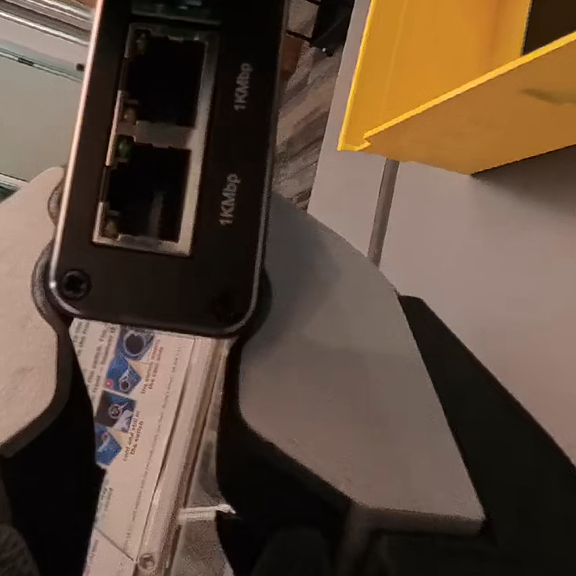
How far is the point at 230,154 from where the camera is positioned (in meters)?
0.080

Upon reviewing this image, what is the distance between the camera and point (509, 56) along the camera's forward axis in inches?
18.45

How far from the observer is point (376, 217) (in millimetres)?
582

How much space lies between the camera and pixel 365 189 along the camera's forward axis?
614mm

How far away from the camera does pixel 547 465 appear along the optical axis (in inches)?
3.08

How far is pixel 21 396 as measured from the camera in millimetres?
72

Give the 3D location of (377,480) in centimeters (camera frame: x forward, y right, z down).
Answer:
(7.2, 0.9, 2.1)

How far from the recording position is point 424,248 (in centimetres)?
50.2

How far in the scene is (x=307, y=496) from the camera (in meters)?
0.070

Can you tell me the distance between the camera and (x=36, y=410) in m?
0.071
